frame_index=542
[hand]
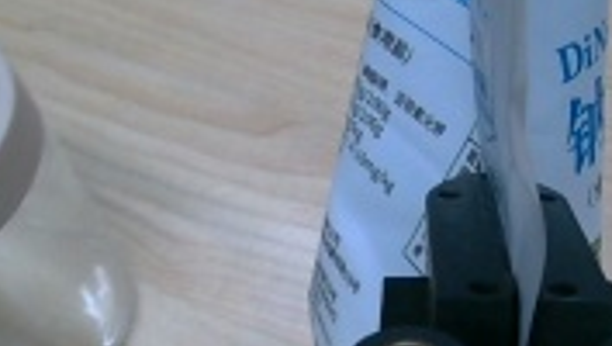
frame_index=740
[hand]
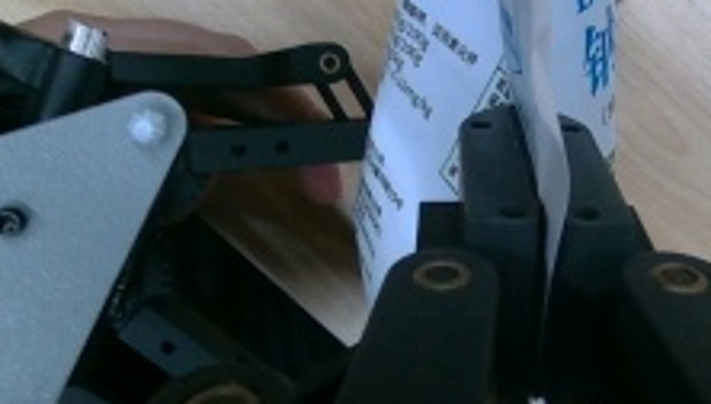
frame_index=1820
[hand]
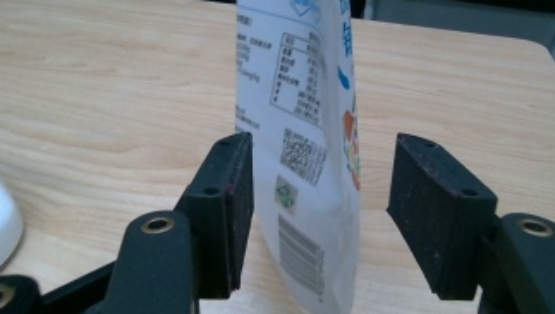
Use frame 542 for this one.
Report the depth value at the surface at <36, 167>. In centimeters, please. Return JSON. {"value_cm": 19.3}
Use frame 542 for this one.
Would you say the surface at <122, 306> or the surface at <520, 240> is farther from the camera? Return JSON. {"value": "surface at <122, 306>"}
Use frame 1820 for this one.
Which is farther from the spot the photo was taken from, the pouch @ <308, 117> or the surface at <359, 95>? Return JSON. {"value": "surface at <359, 95>"}
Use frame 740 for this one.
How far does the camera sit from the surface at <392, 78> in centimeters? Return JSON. {"value_cm": 14.3}
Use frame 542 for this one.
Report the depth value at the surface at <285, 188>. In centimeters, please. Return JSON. {"value_cm": 28.0}
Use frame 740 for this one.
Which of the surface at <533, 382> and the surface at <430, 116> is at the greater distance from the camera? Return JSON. {"value": "surface at <430, 116>"}
